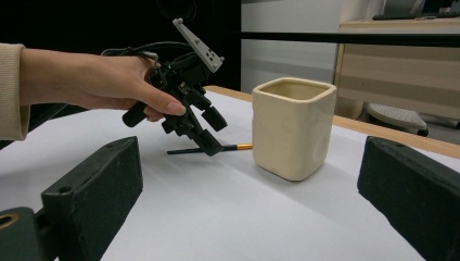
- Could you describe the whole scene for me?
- A hand reaches in from the left holding a black mechanical device over a white tabletop, where a thin dark stick with a lighter end is lying. A cream-colored, square-shaped container stands to the right of it. Two dark gripper jaws frame the view at the left and right edges.
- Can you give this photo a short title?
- Hand-held gripper beside cream container
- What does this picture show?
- A person's hand holds a black mechanical device over a thin stick on a white table, next to a cream square container.
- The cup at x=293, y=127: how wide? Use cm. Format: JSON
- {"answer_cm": 9.7}
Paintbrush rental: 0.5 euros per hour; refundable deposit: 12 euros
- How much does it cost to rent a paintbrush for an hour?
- 0.5 euros
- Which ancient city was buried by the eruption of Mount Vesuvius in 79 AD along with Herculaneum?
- The Roman city of Pompeii was buried by that eruption.
